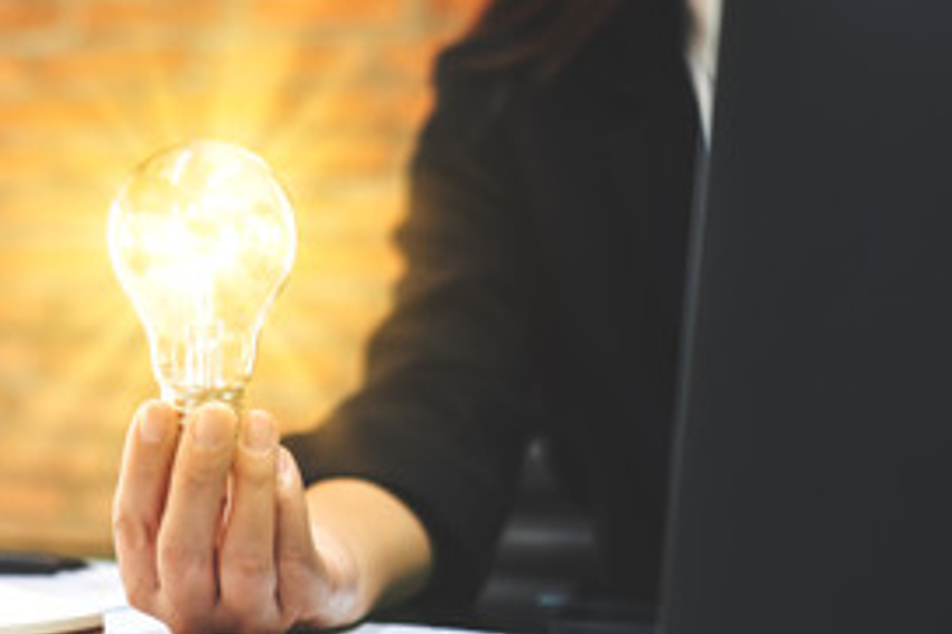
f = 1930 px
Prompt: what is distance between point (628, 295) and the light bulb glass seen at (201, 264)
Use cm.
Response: About 42.3 centimetres.

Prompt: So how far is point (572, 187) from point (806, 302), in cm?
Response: About 57.7 centimetres.

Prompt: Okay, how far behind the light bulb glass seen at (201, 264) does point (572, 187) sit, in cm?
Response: About 35.6 centimetres.

